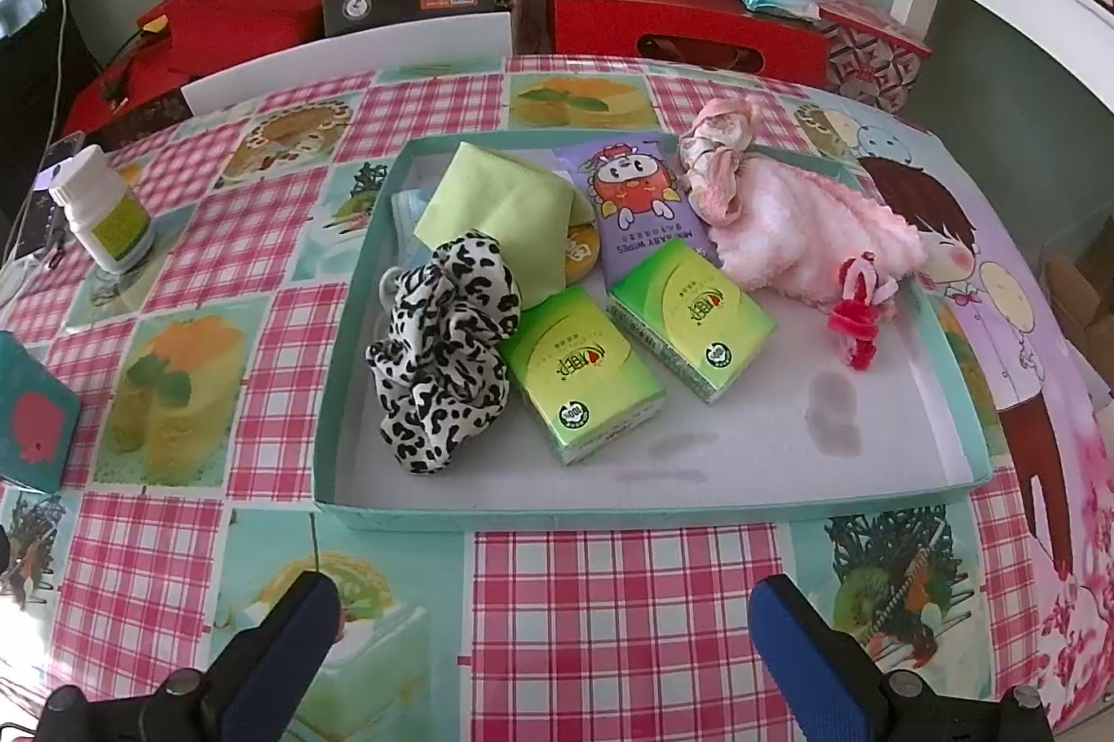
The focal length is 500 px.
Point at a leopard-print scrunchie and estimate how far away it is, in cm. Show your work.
Pixel: (437, 368)
Opposite edges: (424, 472), (455, 239)
Size in the image = √((455 - 424)² + (472 - 239)²) = 235 px
Actual size ≈ 9.2 cm
Depth = focal length × actual size / size in the image = 500 × 9.2 / 235 = 19.6 cm
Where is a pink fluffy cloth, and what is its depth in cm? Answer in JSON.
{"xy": [785, 225], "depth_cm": 20.6}
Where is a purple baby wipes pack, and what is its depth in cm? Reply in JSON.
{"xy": [622, 170], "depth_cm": 23.8}
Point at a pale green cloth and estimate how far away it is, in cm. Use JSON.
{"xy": [510, 200], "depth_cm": 20.7}
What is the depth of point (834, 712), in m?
0.064
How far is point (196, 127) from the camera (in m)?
0.368
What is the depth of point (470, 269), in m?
0.183
